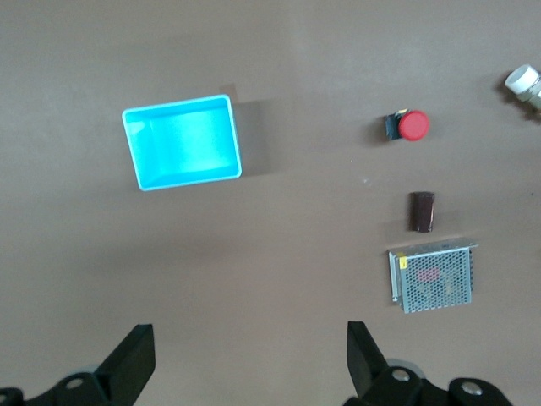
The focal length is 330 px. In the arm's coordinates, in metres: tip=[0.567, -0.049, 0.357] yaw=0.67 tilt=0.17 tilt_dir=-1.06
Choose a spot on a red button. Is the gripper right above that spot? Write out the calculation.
Red button: pixel (414, 126)
Spot straight below the gripper: (272, 187)
Offset right in the image ≈ 0.188 m
Offset up in the image ≈ 0.092 m
Image right, in the arm's axes = (cos(yaw), sin(yaw)) = (cos(0.67), sin(0.67)) = (0.784, 0.621)
Image up, in the arm's axes = (-sin(yaw), cos(yaw)) = (-0.621, 0.784)
Move = offset right × image right + offset up × image up = 0.188 × (0.784, 0.621) + 0.092 × (-0.621, 0.784) = (0.090, 0.189) m
New position = tip + move = (0.567, -0.049) + (0.090, 0.189) = (0.657, 0.140) m
Distance to move = √(0.090² + 0.189²) = 0.209 m
Lined up (within 0.02 m)? 0.209 ≥ 0.02, so no
